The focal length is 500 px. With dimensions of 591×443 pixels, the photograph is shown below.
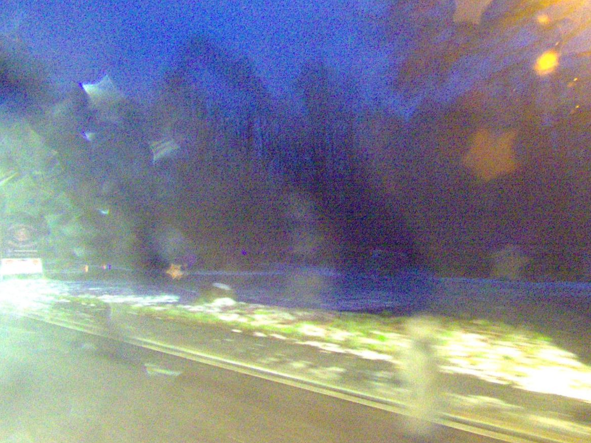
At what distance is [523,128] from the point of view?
11.8 meters

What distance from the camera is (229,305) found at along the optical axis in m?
12.6

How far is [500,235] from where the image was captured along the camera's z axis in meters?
45.5

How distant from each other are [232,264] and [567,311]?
2999cm

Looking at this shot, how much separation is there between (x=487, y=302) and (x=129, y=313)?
10.5 m

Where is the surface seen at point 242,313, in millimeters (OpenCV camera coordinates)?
(-1148, 1944, 11025)

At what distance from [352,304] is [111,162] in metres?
64.4

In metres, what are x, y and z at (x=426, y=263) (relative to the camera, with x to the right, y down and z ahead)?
(12.75, 3.94, 48.07)

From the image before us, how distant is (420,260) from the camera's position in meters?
50.4

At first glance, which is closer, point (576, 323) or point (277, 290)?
point (576, 323)

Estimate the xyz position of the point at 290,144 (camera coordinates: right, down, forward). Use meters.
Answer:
(-0.42, -8.01, 54.46)

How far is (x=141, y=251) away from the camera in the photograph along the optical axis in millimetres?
44942

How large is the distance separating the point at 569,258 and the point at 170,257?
35446mm

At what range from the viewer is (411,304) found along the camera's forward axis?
49.6 feet

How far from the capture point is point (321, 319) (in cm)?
1030

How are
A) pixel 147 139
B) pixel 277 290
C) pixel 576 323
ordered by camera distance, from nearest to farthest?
pixel 576 323 < pixel 277 290 < pixel 147 139

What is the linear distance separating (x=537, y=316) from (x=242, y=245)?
30.5 metres

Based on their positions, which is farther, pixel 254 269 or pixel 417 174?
pixel 417 174

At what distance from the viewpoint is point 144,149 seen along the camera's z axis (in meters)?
71.9

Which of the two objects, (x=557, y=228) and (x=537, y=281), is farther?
(x=557, y=228)

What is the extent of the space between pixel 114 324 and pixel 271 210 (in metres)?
61.6

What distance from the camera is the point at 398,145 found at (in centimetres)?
5454

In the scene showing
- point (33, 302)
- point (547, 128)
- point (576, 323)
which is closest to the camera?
point (576, 323)
